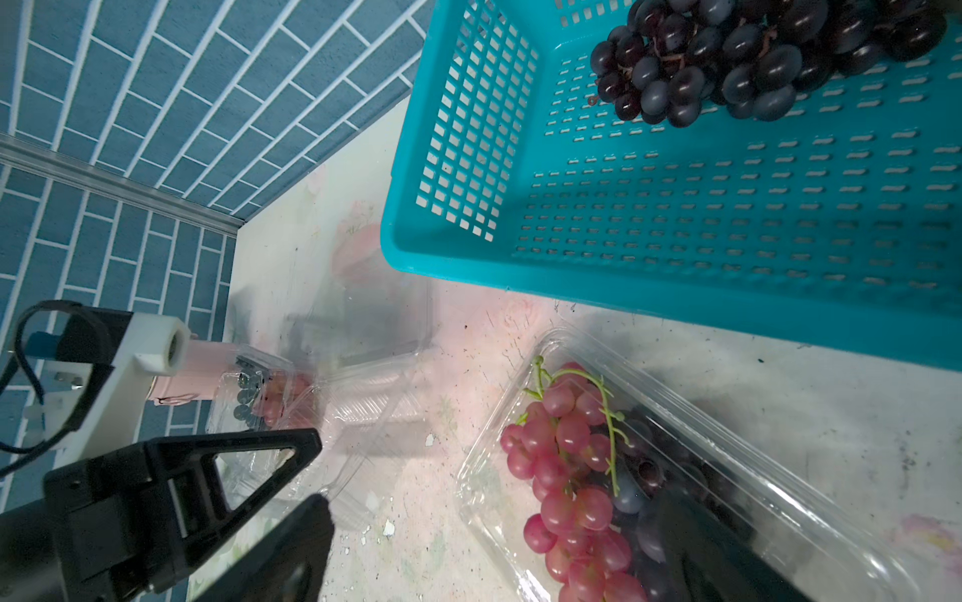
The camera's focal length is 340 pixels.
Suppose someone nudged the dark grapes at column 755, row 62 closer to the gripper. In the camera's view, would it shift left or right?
left
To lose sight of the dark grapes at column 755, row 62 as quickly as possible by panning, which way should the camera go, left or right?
left
